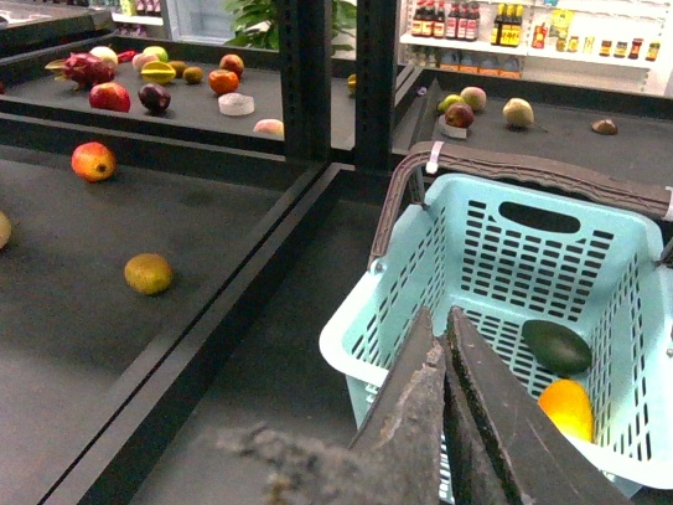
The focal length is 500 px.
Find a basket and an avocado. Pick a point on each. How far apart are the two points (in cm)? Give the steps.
Basket: pixel (508, 253), depth ≈ 68.5 cm
Avocado: pixel (554, 344), depth ≈ 60.9 cm
Difference across the image ≈ 11.3 cm
Depth difference = 68.5 − 60.9 = 7.6 cm
Straight-line distance = √(difference across the image² + depth difference²) = √(11.3² + 7.6²) = 13.6 cm
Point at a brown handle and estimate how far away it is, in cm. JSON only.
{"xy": [646, 199], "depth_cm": 42.3}
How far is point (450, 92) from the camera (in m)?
1.70
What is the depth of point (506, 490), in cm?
6.3
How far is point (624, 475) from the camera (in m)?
0.33
